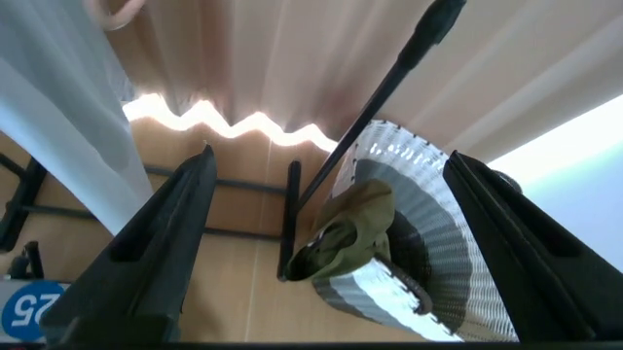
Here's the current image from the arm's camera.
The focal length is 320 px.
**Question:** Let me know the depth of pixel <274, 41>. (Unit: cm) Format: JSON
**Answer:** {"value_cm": 72.2}

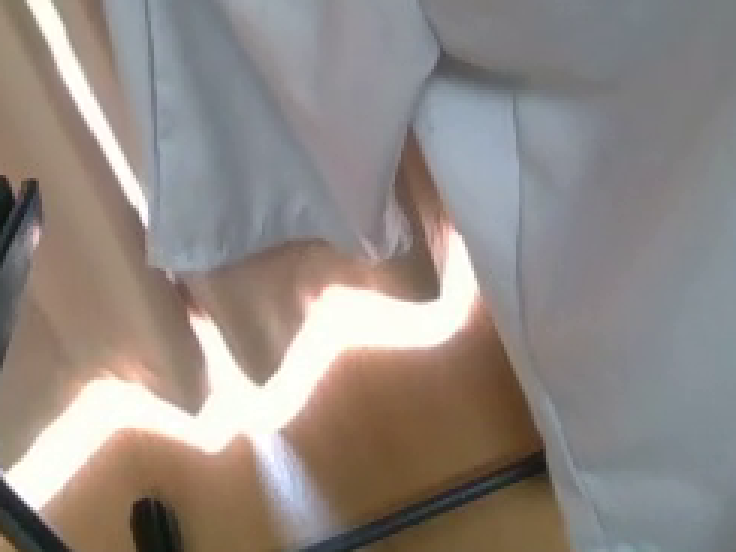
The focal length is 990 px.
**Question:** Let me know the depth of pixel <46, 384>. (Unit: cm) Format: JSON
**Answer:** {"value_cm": 89.6}

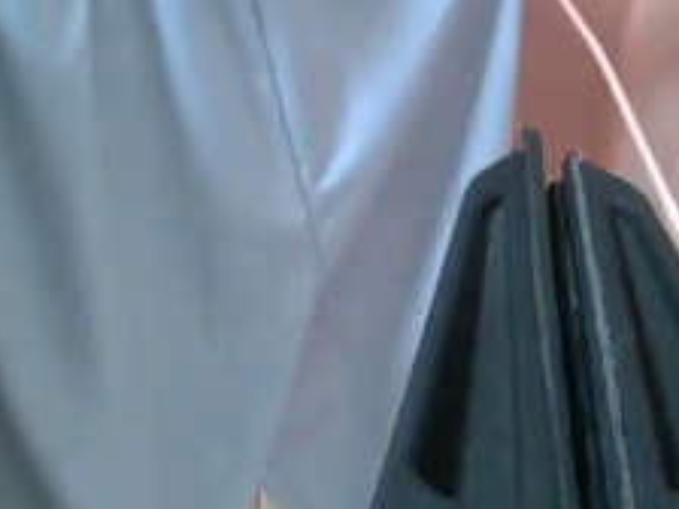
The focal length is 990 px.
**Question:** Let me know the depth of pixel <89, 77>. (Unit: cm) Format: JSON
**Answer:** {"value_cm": 54.3}

